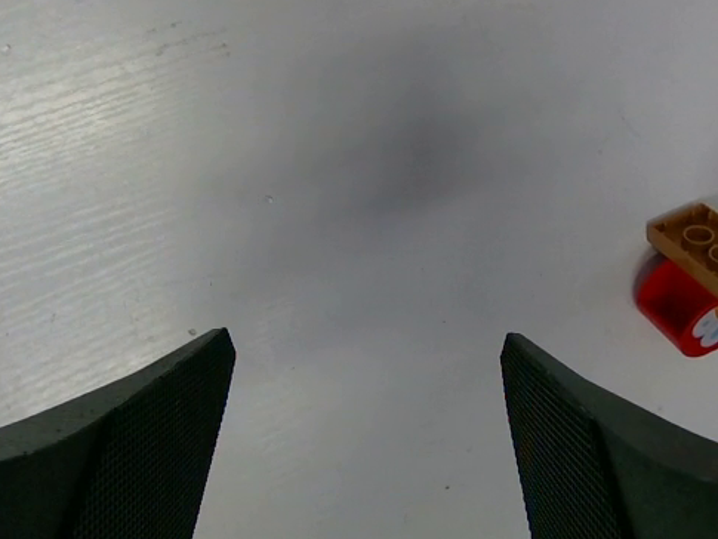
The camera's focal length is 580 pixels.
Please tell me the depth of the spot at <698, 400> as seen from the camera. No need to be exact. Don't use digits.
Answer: thirty centimetres
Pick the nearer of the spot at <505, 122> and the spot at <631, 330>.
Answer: the spot at <505, 122>
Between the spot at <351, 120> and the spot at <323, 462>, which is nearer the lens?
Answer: the spot at <351, 120>
